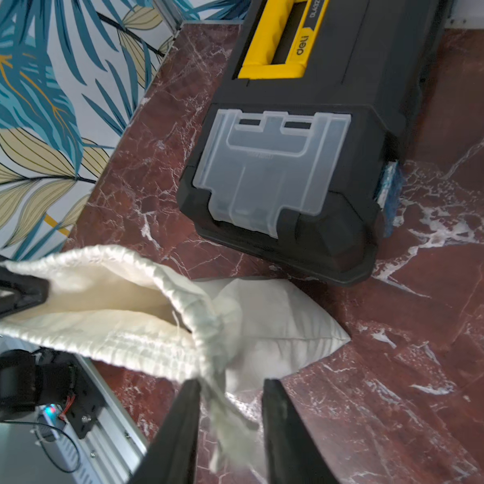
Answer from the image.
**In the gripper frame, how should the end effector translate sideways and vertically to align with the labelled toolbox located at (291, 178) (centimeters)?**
The gripper should go 4.9 cm right and 2.8 cm up.

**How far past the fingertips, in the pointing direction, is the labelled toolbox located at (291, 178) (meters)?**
0.159 m forward.

